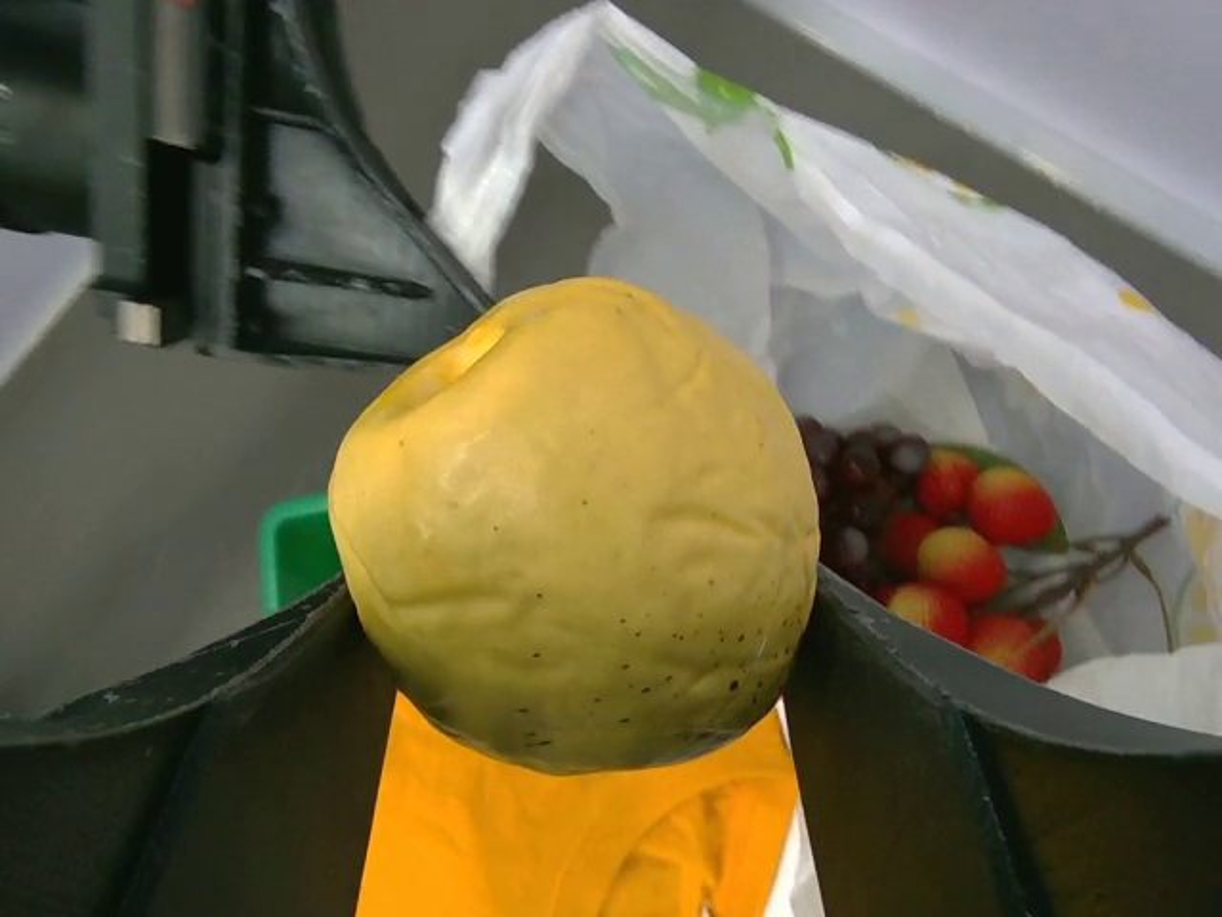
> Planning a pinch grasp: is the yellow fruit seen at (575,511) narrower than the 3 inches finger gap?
yes
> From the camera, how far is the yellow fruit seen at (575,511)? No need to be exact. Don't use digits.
four inches
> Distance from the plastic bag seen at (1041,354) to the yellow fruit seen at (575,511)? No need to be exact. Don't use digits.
five inches
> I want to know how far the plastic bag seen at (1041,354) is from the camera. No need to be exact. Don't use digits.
six inches
